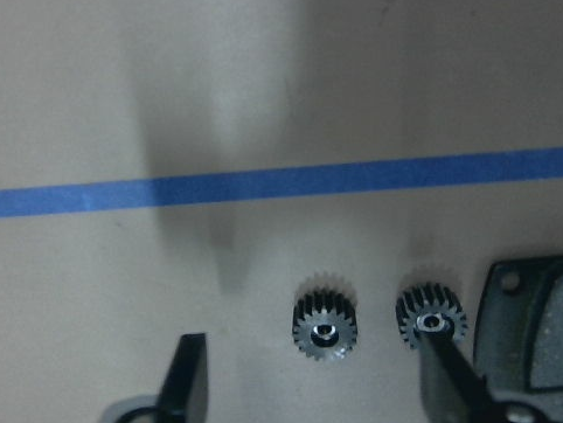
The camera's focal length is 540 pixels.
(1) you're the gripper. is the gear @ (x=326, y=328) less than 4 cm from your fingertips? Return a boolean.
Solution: true
